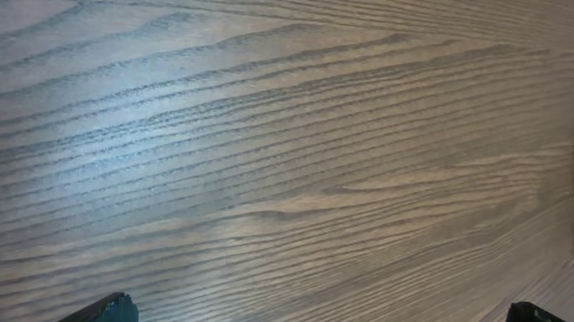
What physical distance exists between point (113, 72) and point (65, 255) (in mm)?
99

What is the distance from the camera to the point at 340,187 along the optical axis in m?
0.295

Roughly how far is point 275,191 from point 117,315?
18.0 centimetres

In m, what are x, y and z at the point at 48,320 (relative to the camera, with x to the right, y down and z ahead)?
(-0.119, 0.080, 0.201)

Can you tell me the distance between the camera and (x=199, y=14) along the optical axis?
0.791 feet

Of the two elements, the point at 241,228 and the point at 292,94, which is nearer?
the point at 241,228

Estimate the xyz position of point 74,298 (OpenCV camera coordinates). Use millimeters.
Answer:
(-109, 72, 207)

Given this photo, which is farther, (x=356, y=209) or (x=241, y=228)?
(x=356, y=209)

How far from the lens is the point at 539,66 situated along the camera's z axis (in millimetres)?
451

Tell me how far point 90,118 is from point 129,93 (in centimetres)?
2.4

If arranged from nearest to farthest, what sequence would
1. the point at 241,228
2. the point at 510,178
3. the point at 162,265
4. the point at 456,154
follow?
the point at 162,265 < the point at 241,228 < the point at 456,154 < the point at 510,178

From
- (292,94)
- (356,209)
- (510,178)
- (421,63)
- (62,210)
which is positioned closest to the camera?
(62,210)

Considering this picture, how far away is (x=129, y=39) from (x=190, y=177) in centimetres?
8.2

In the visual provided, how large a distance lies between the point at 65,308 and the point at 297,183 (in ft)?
0.501

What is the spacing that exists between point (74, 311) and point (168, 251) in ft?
0.178

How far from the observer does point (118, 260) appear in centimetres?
21.7

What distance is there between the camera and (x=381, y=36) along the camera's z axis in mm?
316

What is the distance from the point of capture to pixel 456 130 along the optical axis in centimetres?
36.6

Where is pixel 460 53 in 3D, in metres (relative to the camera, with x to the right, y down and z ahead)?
(0.170, -0.106, 0.369)

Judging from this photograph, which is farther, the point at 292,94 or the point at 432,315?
the point at 432,315

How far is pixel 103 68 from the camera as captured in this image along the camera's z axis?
0.215 meters

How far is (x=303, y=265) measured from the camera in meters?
0.277

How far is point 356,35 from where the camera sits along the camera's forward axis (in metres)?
0.303
